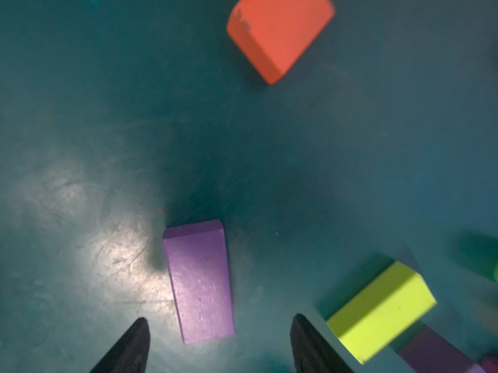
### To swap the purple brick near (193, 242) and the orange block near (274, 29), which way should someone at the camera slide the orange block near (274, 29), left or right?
left

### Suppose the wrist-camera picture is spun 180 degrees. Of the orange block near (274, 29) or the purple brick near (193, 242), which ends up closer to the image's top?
the purple brick

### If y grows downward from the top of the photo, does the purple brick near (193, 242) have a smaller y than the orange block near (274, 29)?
no

